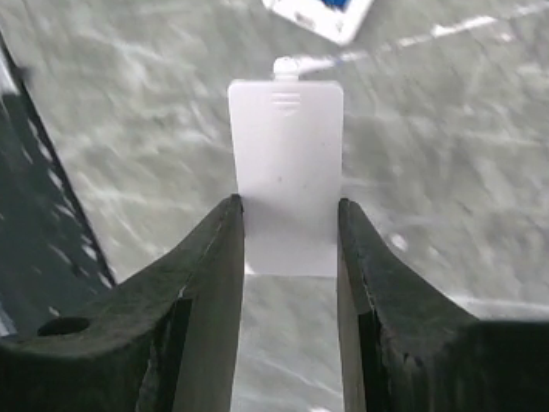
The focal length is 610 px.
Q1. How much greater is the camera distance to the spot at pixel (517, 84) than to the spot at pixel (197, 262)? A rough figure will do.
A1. Around 0.12 m

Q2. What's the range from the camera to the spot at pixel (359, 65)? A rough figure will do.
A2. Around 0.23 m

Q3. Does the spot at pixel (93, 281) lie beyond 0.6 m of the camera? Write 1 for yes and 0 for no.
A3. 0

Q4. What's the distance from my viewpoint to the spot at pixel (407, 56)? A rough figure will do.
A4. Around 0.23 m

